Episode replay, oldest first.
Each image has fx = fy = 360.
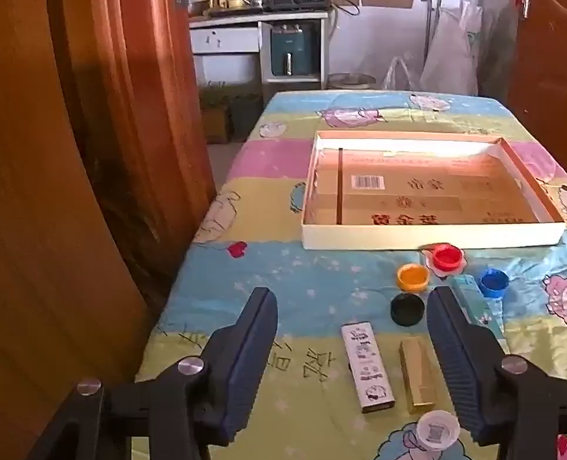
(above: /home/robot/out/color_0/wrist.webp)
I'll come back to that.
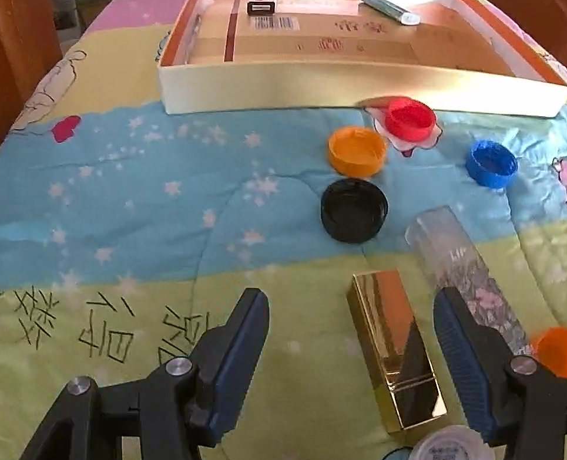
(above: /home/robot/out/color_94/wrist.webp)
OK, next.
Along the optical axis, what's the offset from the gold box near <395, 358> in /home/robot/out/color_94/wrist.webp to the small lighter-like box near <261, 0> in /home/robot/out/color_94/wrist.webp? 15.4 cm.
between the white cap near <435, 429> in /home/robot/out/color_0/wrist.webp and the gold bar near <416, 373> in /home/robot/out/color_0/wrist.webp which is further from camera The gold bar.
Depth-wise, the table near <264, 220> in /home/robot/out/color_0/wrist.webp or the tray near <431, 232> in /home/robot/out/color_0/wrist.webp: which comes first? The tray.
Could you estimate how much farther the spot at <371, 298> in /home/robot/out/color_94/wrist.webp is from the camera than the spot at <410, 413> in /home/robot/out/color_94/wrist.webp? 2.3 cm.
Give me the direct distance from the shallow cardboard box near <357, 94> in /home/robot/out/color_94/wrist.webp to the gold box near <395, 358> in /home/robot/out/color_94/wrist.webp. 15.7 cm.
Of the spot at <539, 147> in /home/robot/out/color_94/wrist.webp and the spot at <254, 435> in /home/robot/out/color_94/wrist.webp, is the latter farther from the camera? No.
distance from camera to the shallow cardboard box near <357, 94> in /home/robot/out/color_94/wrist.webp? 20.5 cm.
